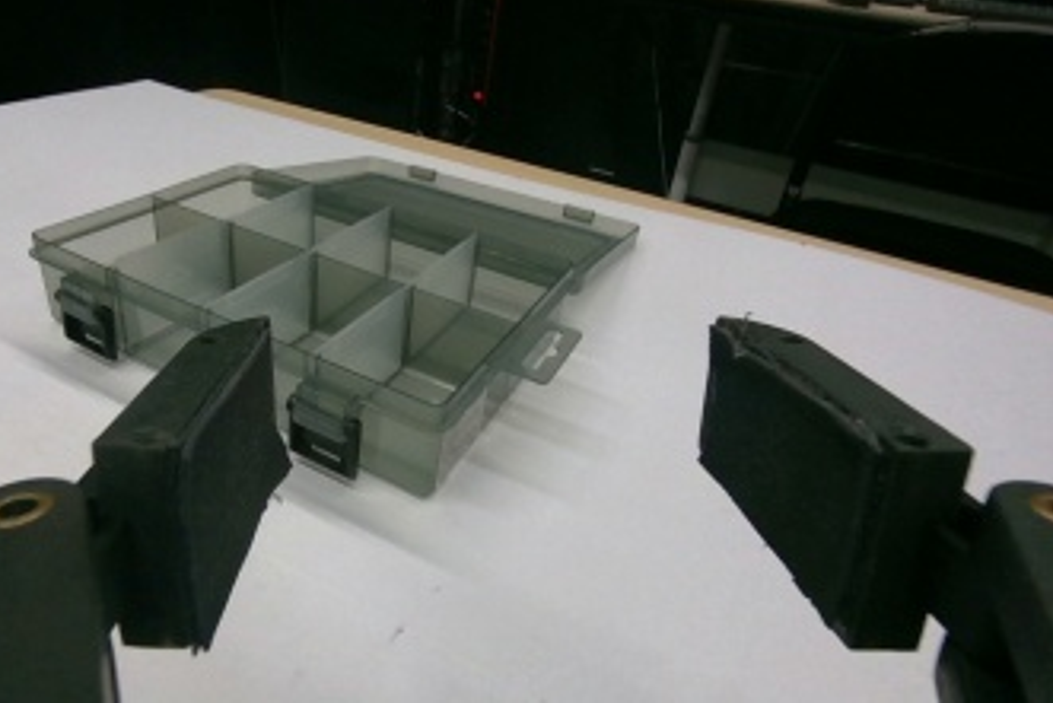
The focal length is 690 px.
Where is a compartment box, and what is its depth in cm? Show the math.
Pixel: (440, 275)
Endpoints: (35, 233), (559, 367)
Size in the image = sqrt((559 - 35)^2 + (367 - 233)^2) = 541 px
True size ≈ 22.0 cm
Distance = focal length * true size / size in the image = 690 * 22.0 / 541 = 28.1 cm
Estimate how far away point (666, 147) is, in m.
1.825
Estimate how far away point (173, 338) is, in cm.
26.5
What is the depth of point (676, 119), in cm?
178.0
